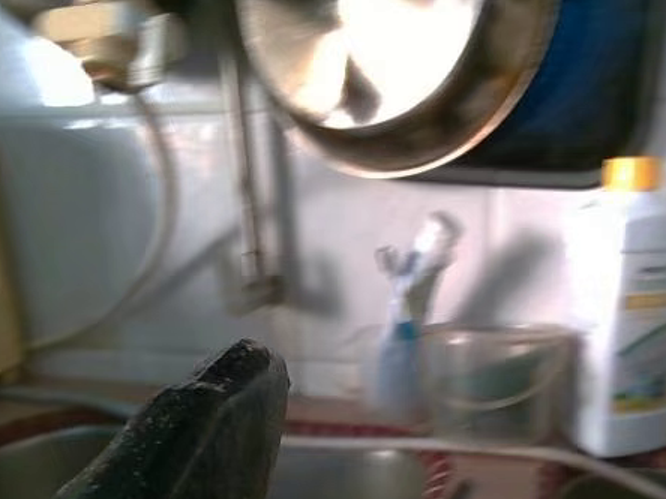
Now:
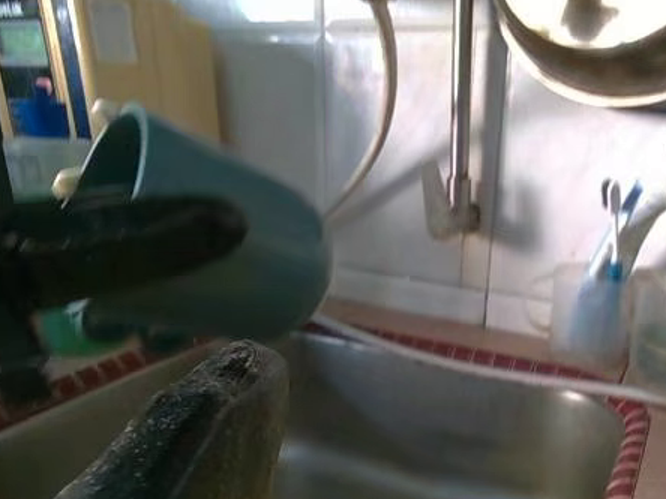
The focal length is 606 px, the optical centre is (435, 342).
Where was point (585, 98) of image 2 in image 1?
[359, 172]
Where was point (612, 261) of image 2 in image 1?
[405, 320]
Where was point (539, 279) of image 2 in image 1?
[346, 343]
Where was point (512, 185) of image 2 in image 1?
[310, 256]
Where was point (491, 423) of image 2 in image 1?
[312, 492]
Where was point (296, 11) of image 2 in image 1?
[68, 96]
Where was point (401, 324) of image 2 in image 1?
hidden
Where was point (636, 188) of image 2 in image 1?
[414, 251]
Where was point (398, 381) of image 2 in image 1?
hidden
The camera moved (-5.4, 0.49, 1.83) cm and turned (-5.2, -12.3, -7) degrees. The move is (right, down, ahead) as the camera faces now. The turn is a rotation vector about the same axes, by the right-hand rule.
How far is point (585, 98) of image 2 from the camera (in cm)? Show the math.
Match in image 1: (359, 172)
Lens distortion: small
With the camera's turn undone = (359, 172) rotated by (5.2, 12.3, 7) degrees = (515, 111)
Parallax in x = 515 - 585 = -70 px
Pixels from centre = 515 - 435 = 80 px
Depth = (focal length × move right - pixels from centre × move ahead) / parallax = (606 × (-5.4) - 80 × 1.83) / (-70) = (-3272.4 - 146.4) / (-70) = -3418.8 / (-70) = 48.8 cm
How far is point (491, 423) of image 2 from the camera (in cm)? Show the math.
Match in image 1: (312, 492)
Lens distortion: small
With the camera's turn undone = (312, 492) rotated by (5.2, 12.3, 7) degrees = (431, 424)
Parallax in x = 431 - 491 = -60 px
Pixels from centre = 431 - 435 = -4 px
Depth = (focal length × move right - pixels from centre × move ahead) / parallax = (606 × (-5.4) - (-4) × 1.83) / (-60) = (-3272.4 - (-7.32)) / (-60) = -3265.08 / (-60) = 54.4 cm
